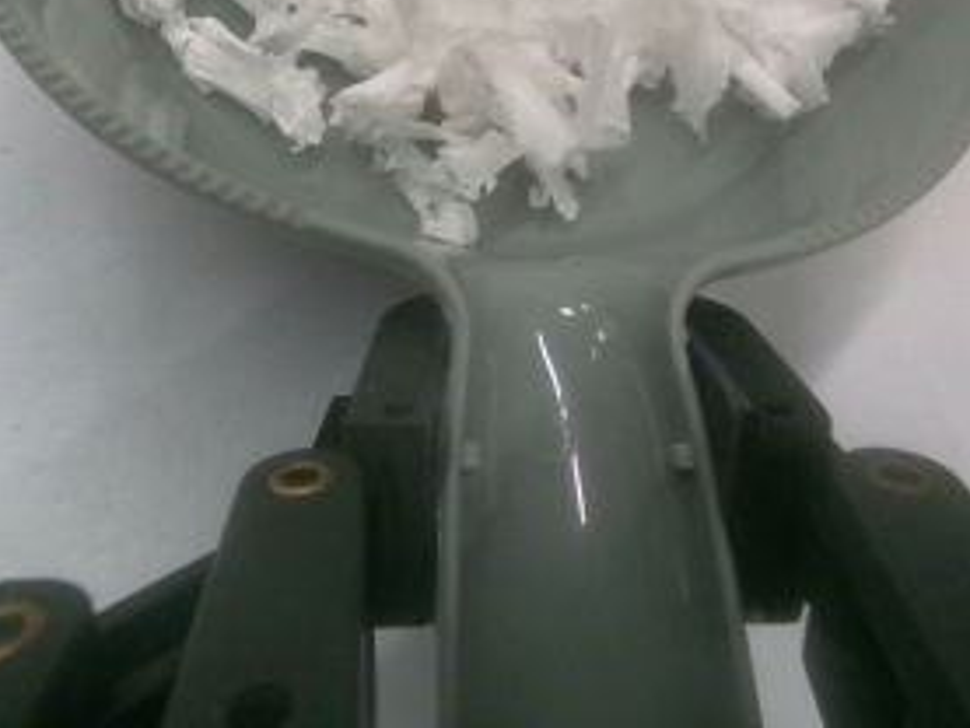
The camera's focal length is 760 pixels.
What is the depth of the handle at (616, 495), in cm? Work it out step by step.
True size ≈ 2.7 cm
Edges: (446, 495), (712, 495)
Size in the image = 712 − 446 = 266 px
Distance = focal length × true size ÷ size in the image = 760 × 2.7 ÷ 266 = 7.7 cm
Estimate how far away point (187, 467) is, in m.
0.131
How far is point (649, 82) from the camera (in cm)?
14.1
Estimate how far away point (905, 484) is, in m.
0.068
